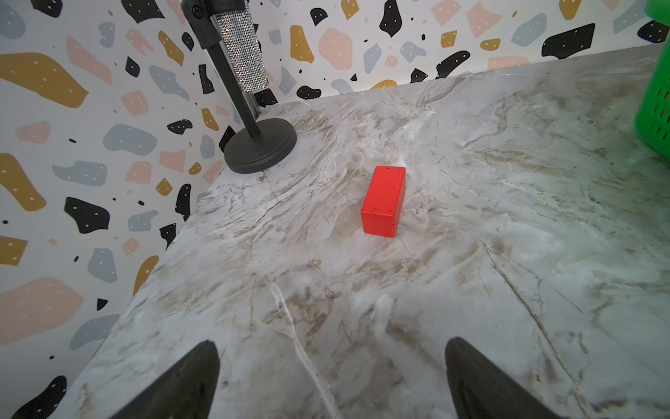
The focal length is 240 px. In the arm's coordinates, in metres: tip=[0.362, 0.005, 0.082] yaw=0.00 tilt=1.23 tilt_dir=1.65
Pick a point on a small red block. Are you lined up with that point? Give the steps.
Small red block: at (382, 204)
Going straight down, the gripper lands at: (355, 388)
Gap right in the picture ~ 0.035 m
Gap up in the picture ~ 0.114 m
Picture right, in the arm's axes = (cos(yaw), sin(yaw)) = (cos(0.00), sin(0.00)) = (1.000, 0.000)
Picture up, in the arm's axes = (-sin(yaw), cos(yaw)) = (0.000, 1.000)
Move = gap right * picture right + gap up * picture up = 0.035 * (1.000, 0.000) + 0.114 * (0.000, 1.000) = (0.035, 0.114) m
New position = tip + move = (0.362, 0.005) + (0.035, 0.114) = (0.397, 0.119) m
Distance to move = sqrt(0.035**2 + 0.114**2) = 0.119 m
Lined up (within 0.02 m)? 0.119 >= 0.02, so no
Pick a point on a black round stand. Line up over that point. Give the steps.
Black round stand: at (250, 154)
Going straight down, the gripper lands at: (355, 388)
Gap right in the picture ~ -0.125 m
Gap up in the picture ~ 0.250 m
Picture right, in the arm's axes = (cos(yaw), sin(yaw)) = (cos(0.00), sin(0.00)) = (1.000, 0.000)
Picture up, in the arm's axes = (-sin(yaw), cos(yaw)) = (0.000, 1.000)
Move = gap right * picture right + gap up * picture up = -0.125 * (1.000, 0.000) + 0.250 * (0.000, 1.000) = (-0.125, 0.250) m
New position = tip + move = (0.362, 0.005) + (-0.125, 0.250) = (0.237, 0.255) m
Distance to move = sqrt((-0.125)**2 + 0.250**2) = 0.280 m
Lined up to begin with (within 0.02 m)? 0.280 >= 0.02, so no
